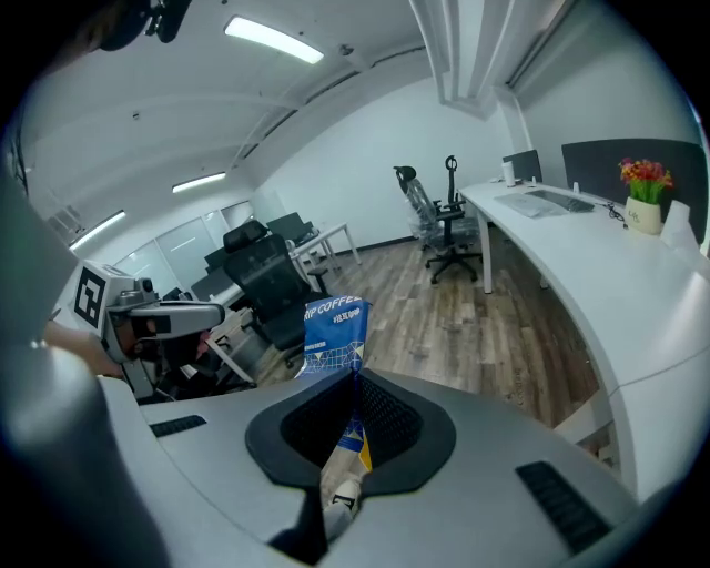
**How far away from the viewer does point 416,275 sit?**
186.1 centimeters.

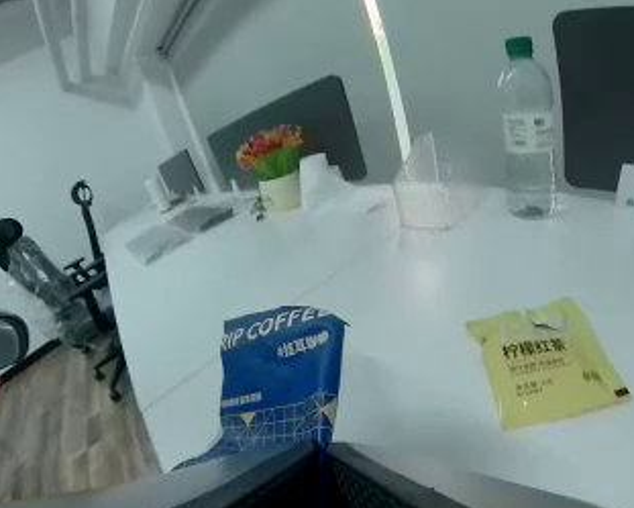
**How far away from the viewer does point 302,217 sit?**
64.9 centimeters.

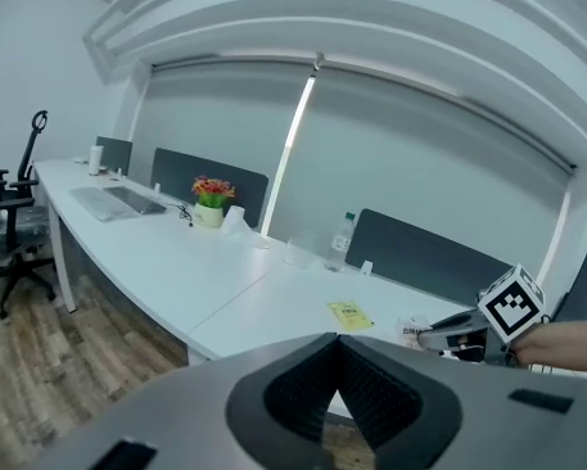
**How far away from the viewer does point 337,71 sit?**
91.4 centimeters.

